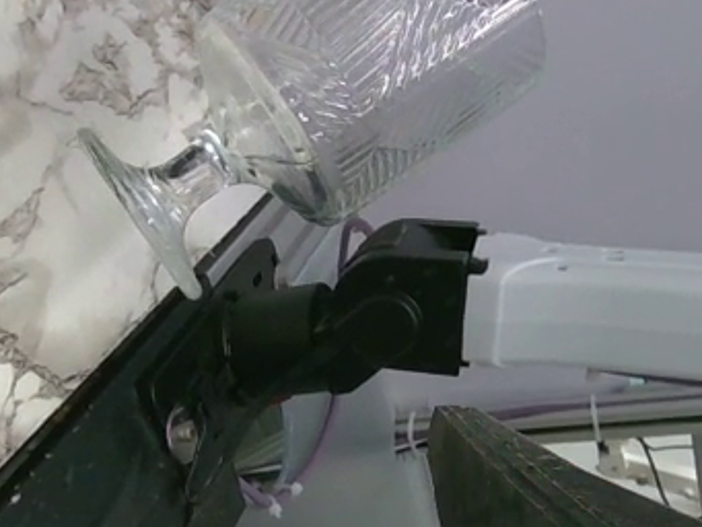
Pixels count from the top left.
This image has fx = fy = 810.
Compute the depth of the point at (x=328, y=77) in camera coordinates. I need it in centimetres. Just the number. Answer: 20.0
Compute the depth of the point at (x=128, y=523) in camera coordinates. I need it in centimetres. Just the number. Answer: 35.0
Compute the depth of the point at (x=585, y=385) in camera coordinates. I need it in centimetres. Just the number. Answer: 76.6
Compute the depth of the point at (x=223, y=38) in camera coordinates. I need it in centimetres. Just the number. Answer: 20.3
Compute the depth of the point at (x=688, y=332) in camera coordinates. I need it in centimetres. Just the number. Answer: 38.3
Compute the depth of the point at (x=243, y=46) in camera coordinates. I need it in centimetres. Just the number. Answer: 20.1
